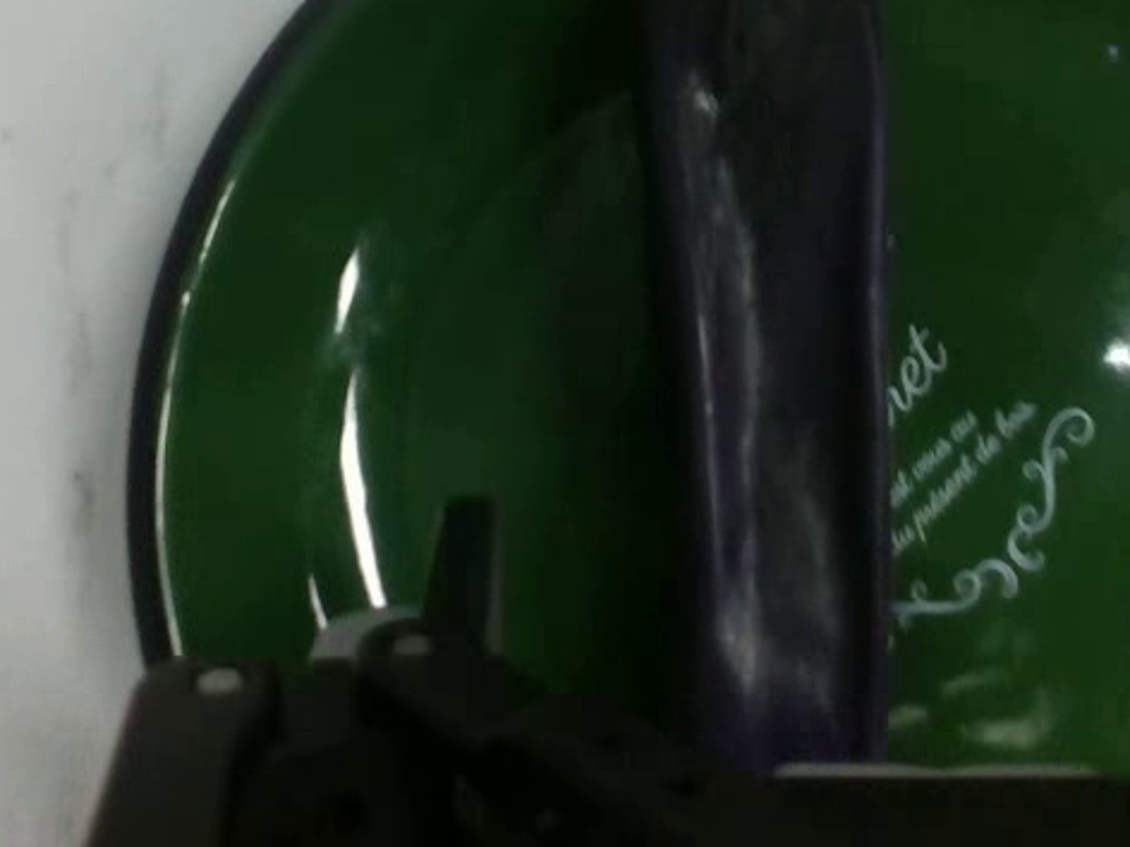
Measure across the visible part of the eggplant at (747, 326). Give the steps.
Physical size: about 3.1 cm
Edges: (671, 333), (881, 316)
Size in the image = sqrt((881 - 671)^2 + (333 - 316)^2) = 211 px
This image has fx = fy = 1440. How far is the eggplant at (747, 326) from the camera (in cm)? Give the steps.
Distance = focal length * physical size / size in the image = 1440 * 3.1 / 211 = 21.2 cm
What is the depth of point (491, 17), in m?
0.24
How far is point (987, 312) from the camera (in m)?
0.24
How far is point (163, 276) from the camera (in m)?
0.23
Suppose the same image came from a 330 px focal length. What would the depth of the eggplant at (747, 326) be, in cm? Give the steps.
Distance = focal length * physical size / size in the image = 330 * 3.1 / 211 = 4.8 cm
